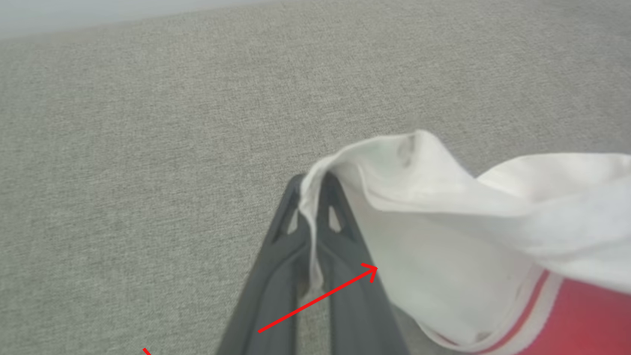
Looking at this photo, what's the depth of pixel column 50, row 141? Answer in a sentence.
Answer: I'd say 23.1 centimetres.
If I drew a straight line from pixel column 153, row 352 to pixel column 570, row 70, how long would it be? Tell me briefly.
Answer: Somewhere around 32.6 centimetres.
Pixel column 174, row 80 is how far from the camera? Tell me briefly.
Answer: Close to 26.2 centimetres.
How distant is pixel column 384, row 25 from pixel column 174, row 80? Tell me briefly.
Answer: Approximately 17.4 centimetres.
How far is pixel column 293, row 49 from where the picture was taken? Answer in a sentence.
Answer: Pixel column 293, row 49 sits about 28.1 centimetres away.
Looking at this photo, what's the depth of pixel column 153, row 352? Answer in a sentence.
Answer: The depth is 16.4 centimetres.
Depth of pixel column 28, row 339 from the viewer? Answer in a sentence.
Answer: That's 16.7 centimetres.
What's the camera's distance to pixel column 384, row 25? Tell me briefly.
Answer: 30.1 centimetres or so.
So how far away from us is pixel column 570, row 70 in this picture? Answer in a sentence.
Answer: The depth is 26.6 centimetres.
